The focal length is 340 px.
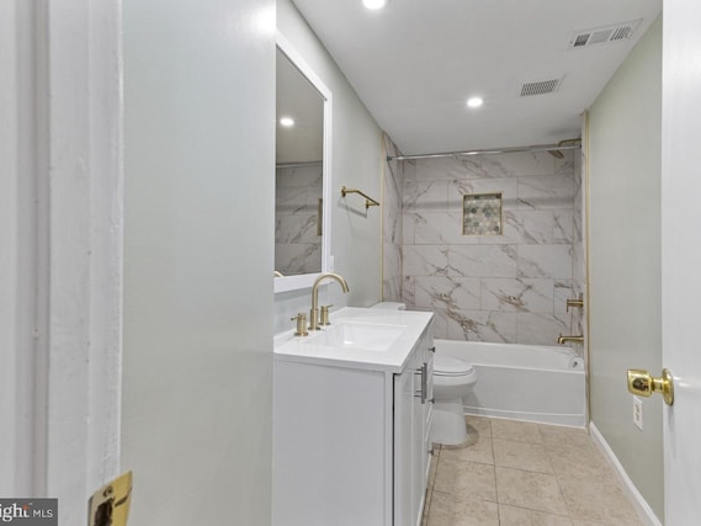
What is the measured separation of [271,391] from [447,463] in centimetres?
165

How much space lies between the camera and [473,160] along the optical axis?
138 inches

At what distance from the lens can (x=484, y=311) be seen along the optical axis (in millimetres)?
3452

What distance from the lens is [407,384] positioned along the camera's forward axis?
1.15 meters

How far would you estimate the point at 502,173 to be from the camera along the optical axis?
3407 millimetres

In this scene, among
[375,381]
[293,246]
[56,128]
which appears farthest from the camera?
[293,246]

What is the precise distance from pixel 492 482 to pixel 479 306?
186 centimetres

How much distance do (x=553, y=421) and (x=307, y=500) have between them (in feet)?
7.42

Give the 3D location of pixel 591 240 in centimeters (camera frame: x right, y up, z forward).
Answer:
(175, 16, 238)

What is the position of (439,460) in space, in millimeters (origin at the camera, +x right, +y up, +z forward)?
(556, -1225, 2091)

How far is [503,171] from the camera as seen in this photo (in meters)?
3.40

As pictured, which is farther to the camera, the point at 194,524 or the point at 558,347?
the point at 558,347

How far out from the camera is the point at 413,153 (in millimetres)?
3605

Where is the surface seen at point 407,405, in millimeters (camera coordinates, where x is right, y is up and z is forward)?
(196, -487, 1152)

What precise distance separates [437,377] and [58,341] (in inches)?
87.7

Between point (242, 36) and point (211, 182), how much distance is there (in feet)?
1.17

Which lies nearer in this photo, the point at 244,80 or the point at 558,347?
the point at 244,80

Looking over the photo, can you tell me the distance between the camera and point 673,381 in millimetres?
627

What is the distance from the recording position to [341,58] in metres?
1.94

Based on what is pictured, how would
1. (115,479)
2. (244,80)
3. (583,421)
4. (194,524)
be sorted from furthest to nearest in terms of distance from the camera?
(583,421)
(244,80)
(194,524)
(115,479)

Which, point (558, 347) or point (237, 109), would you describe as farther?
point (558, 347)

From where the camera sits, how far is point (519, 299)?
11.0ft

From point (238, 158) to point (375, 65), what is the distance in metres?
1.58
